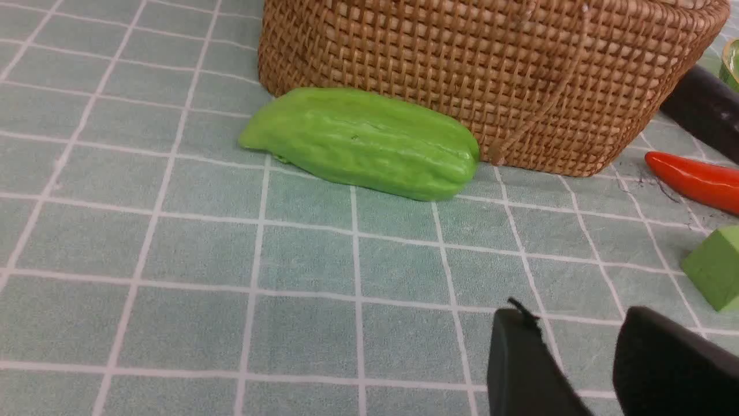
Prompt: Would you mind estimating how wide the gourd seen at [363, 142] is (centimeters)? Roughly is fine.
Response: 5cm.

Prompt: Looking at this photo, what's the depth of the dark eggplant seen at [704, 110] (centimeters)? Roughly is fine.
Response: 42cm.

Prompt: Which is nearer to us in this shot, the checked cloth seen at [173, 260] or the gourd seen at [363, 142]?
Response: The checked cloth.

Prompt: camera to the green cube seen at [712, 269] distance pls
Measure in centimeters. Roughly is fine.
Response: 30cm.

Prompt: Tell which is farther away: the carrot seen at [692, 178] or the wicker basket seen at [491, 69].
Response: The carrot.

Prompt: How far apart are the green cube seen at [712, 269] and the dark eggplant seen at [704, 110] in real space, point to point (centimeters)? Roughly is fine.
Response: 19cm.

